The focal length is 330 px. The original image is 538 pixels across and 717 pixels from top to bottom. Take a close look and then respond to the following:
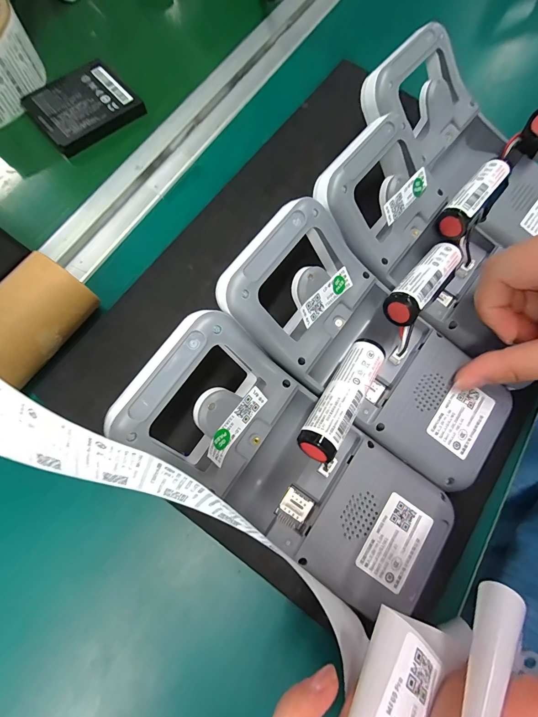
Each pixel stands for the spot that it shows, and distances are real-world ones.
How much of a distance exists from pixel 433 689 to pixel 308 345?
0.442ft

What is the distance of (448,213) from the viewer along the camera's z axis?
0.620 ft

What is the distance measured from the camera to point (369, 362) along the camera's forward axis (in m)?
0.167

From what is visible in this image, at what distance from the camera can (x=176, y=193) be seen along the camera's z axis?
0.247 meters

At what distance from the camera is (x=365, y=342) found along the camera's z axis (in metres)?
0.173

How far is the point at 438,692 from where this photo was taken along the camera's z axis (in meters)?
0.106

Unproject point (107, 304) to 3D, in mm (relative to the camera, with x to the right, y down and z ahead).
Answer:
(-107, -35, 221)

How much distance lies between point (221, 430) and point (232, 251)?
0.418ft

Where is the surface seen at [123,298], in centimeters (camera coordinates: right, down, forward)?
(-9.3, -3.9, 21.5)

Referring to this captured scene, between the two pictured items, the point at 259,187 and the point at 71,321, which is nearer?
the point at 71,321

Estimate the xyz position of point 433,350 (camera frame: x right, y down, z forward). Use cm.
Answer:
(9.3, -0.4, 18.9)

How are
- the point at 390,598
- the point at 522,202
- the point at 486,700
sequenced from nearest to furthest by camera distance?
1. the point at 486,700
2. the point at 390,598
3. the point at 522,202

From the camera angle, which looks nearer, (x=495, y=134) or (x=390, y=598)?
(x=390, y=598)

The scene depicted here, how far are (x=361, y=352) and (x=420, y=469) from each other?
0.238 feet

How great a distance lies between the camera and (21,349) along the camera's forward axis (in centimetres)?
17.9

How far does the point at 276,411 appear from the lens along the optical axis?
16.9 cm

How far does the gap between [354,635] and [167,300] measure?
8.13 inches

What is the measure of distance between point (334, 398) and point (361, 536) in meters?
0.069

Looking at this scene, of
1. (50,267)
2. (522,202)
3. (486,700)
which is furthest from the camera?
(522,202)

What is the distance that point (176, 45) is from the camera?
0.409 m

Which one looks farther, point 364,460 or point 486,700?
point 364,460

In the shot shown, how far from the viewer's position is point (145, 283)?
0.216 meters

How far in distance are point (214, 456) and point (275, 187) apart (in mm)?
192
